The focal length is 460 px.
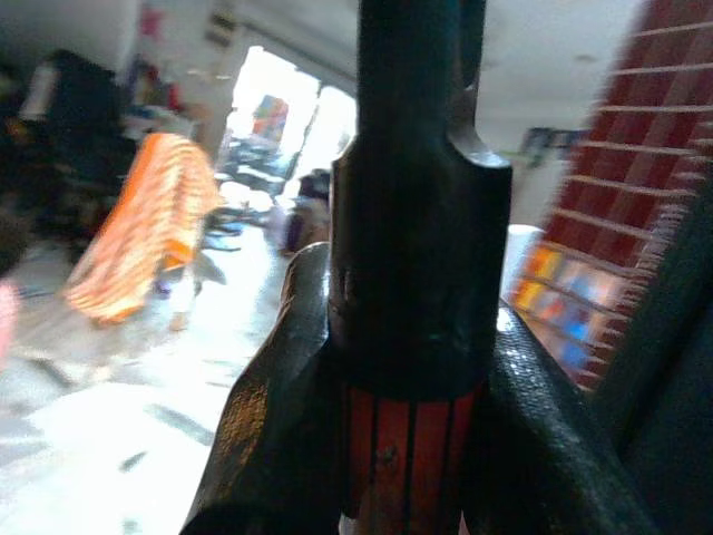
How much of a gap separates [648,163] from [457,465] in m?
0.683

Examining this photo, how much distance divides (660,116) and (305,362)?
724 millimetres

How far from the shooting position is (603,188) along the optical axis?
0.654 meters

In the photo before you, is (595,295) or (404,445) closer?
(404,445)

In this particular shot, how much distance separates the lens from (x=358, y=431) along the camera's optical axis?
60 mm

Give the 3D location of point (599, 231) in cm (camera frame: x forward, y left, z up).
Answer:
(63.3, -33.5, 4.8)

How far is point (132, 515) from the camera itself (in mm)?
1147

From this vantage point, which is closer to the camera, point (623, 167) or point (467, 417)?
point (467, 417)

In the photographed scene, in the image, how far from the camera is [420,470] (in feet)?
0.201

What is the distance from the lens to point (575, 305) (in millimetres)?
620

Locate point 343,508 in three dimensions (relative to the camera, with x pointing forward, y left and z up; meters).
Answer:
(0.065, 0.002, -0.035)

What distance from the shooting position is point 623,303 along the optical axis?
0.586 metres

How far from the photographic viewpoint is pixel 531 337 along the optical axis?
0.066 meters

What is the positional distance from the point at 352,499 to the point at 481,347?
29mm

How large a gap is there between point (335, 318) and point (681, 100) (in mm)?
720

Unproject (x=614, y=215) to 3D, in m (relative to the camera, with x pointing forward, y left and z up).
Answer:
(0.625, -0.351, 0.069)

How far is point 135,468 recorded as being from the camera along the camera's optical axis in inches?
50.57

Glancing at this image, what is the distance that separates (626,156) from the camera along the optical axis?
2.093 feet

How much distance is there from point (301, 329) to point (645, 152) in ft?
2.298

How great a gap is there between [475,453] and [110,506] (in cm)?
139.1

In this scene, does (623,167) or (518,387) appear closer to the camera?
(518,387)
